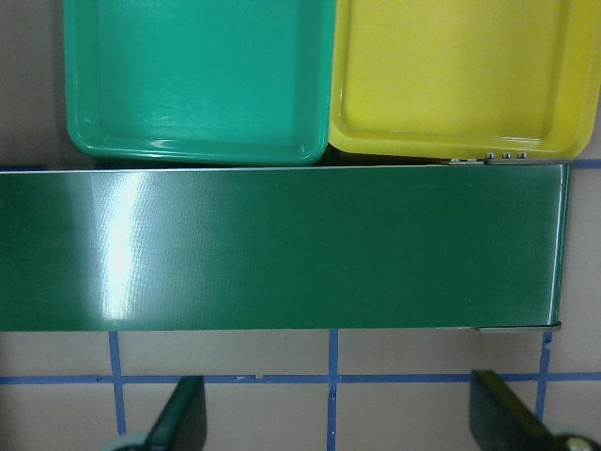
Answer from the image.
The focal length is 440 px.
Prompt: i need the depth for the spot at (x=456, y=152)
[1] 41.7cm [2] 84.8cm
Response: 1

Prompt: Find the depth of the spot at (x=113, y=96).
[1] 43.5cm [2] 73.2cm [3] 123.3cm
Response: 1

Prompt: depth from camera for the spot at (x=472, y=266)
[1] 6.4cm [2] 11.7cm [3] 21.5cm [4] 39.6cm
Response: 4

Prompt: Camera-to-spot at (x=136, y=191) range?
[1] 38.7cm [2] 11.5cm [3] 17.2cm [4] 25.8cm
Response: 1

Prompt: Camera distance of the spot at (x=579, y=208)?
[1] 28.0cm [2] 45.8cm [3] 17.2cm [4] 10.5cm
Response: 2

Prompt: Distance between the spot at (x=456, y=152) and the spot at (x=113, y=96) please
[1] 105.1cm [2] 19.5cm [3] 59.9cm [4] 34.1cm
Response: 4

Prompt: Tell me how far into the scene the spot at (x=210, y=242) sits, measured from the camera.
[1] 23.9cm [2] 39.4cm [3] 65.2cm
Response: 2

Prompt: Tell me how far into the scene the spot at (x=28, y=314) sits, measured from the camera.
[1] 40.4cm [2] 141.4cm [3] 264.5cm [4] 75.6cm
Response: 1

